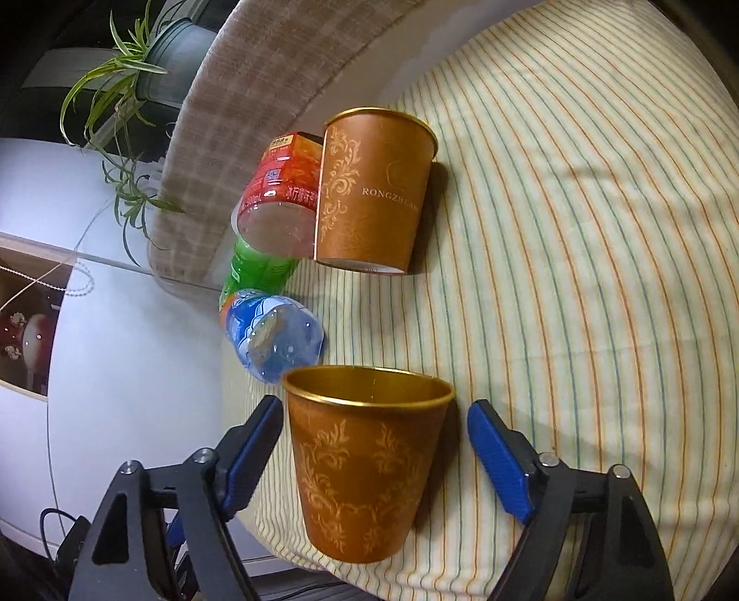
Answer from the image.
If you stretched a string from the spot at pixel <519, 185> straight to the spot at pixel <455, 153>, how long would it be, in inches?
2.2
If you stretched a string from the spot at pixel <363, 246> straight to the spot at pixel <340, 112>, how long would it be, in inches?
8.4
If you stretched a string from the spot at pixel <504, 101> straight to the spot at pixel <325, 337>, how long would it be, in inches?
8.5
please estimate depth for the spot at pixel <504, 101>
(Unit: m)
0.125
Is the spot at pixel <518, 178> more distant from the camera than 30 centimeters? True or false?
false
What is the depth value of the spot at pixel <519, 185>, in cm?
11.6
